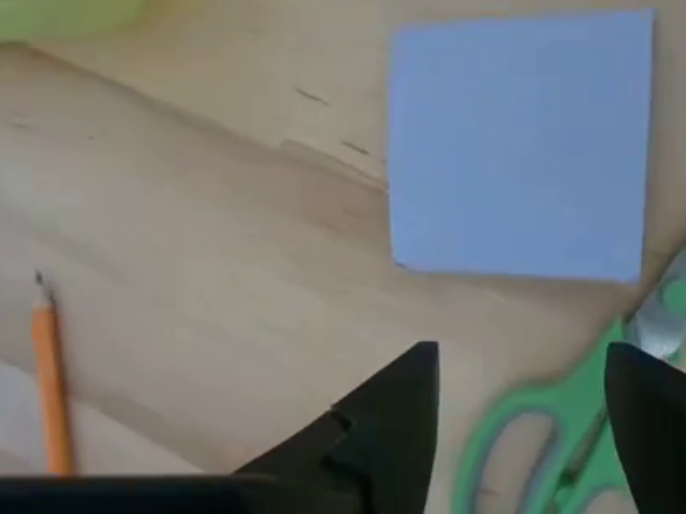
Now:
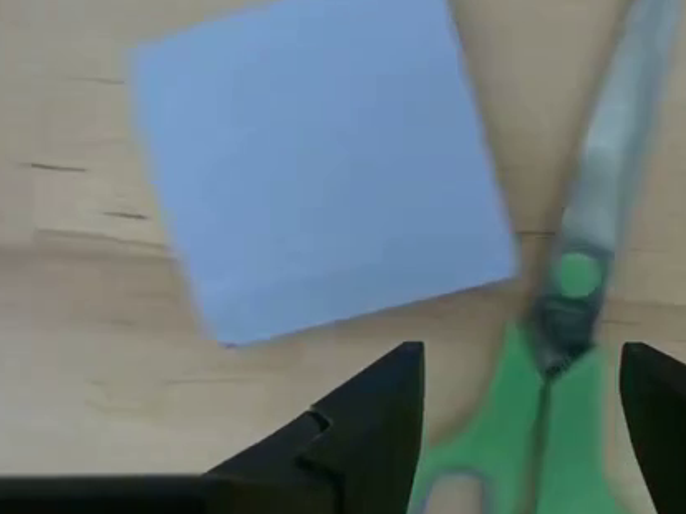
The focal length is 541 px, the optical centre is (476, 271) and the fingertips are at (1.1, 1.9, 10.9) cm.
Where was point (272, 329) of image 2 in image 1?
[436, 264]
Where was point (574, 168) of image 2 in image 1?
out of view
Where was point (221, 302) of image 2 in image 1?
[411, 234]
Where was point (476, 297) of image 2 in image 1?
[604, 286]
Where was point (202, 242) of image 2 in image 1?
[410, 186]
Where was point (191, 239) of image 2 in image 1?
[402, 181]
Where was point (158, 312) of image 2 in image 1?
[358, 226]
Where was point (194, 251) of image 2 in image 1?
[402, 191]
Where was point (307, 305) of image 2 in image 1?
[474, 256]
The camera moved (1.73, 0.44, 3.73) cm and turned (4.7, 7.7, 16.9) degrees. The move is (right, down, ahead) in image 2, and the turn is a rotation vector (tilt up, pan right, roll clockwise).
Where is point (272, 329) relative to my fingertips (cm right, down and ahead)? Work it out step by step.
In image 1: (436, 264)
Lens distortion: small
Corrected for the turn = (436, 264) rotated by (-4.7, -7.7, -16.9) degrees = (369, 331)
Disparity in x = 369 - 272 = 97 px
Pixels from centre = 369 - 476 = -107 px
Depth = (focal length * move right - pixels from centre * move ahead) / disparity = (541 * 1.73 - (-107) * 3.73) / 97 = (935.93 - (-399.11)) / 97 = 1335.04 / 97 = 13.8 cm
Right of the camera = (x - centre x) * depth / focal length = (272 - 476) * 13.8 / 541 = -5.2 cm
Down from the camera = (y - centre y) * depth / focal length = (329 - 271) * 13.8 / 541 = 1.5 cm
From the fingertips = (right, down, depth) - fingertips = (-5.2, 1.5, 13.8) - (1.1, 1.9, 10.9) = (-6.3, -0.4, 2.9) cm
Between the fingers? no
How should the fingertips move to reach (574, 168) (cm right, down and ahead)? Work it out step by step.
In image 1: out of view, so can't triangulate
Estimated depth: about 12.6 cm
Right of the camera = (x - centre x) * depth / focal length = (574 - 476) * 12.6 / 541 = 2.3 cm
Down from the camera = (y - centre y) * depth / focal length = (168 - 271) * 12.6 / 541 = -2.4 cm
From the fingertips = (right, down, depth) - fingertips = (2.3, -2.4, 12.6) - (1.1, 1.9, 10.9) = (1.2, -4.3, 1.7) cm
Between the fingers? no
